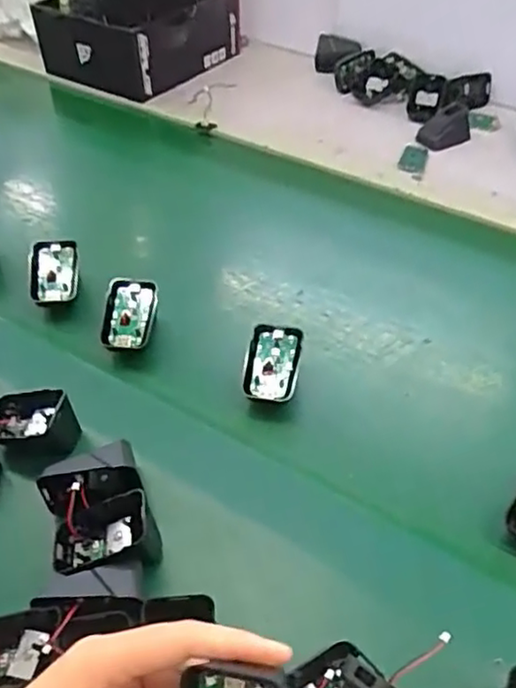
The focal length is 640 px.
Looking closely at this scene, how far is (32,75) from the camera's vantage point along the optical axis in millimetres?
1046

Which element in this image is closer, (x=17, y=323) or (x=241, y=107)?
(x=17, y=323)

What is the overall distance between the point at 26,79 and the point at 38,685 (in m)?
0.988

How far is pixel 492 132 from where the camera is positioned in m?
0.896

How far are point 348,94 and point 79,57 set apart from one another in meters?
0.381

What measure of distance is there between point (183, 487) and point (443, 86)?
69.7cm

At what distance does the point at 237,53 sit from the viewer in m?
1.089

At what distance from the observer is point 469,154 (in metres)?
0.845

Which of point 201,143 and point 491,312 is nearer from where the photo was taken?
point 491,312

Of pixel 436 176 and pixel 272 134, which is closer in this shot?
pixel 436 176

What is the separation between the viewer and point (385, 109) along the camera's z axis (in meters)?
0.934

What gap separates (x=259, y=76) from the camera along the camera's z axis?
104.0cm

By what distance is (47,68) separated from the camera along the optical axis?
1018 mm

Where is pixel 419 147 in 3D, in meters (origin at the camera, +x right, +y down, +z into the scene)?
(0.210, -0.249, 0.857)

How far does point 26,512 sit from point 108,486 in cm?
6.8

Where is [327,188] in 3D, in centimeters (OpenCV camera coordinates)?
(8.2, -17.7, 77.3)

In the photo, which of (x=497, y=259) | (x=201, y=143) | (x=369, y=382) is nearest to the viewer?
(x=369, y=382)

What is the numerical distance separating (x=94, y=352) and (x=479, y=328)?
14.75 inches

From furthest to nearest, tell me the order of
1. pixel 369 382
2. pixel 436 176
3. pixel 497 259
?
pixel 436 176 > pixel 497 259 > pixel 369 382

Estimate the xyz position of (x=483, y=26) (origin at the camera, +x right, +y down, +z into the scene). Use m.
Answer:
(0.393, -0.541, 1.167)

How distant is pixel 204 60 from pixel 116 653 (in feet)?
3.153

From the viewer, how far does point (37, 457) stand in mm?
493

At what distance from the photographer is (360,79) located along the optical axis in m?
0.967
